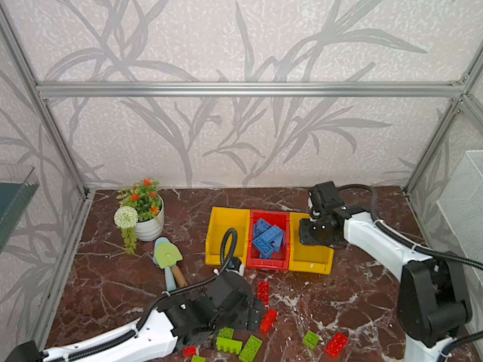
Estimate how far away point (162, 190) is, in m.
1.242
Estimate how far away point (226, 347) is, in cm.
85.7
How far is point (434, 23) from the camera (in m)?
0.850
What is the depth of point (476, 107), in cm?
92.5
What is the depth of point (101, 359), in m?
0.459
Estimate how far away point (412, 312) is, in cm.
53.4
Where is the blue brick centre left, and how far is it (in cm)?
(264, 249), 101.0 cm
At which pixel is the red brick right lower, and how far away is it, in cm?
(336, 345), 86.0 cm
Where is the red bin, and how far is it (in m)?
(279, 261), 0.997 m
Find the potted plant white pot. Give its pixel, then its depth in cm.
(140, 215), 98.4 cm
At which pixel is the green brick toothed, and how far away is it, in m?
(230, 346), 0.855 m
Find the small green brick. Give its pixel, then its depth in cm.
(311, 339), 87.3 cm
